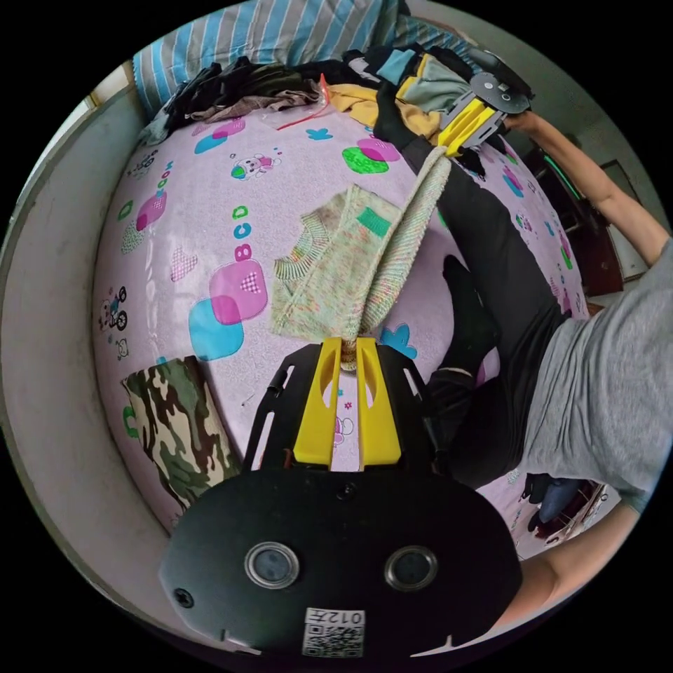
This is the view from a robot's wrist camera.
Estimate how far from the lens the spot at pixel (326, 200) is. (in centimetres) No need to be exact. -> ~41 cm
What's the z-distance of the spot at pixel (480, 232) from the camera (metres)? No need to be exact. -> ~0.37 m
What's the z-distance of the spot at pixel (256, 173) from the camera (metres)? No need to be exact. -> ~0.40 m
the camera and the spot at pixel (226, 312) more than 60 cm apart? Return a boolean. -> False
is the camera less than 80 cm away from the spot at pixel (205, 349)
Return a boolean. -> True
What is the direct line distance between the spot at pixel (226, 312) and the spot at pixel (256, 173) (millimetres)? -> ~398 mm
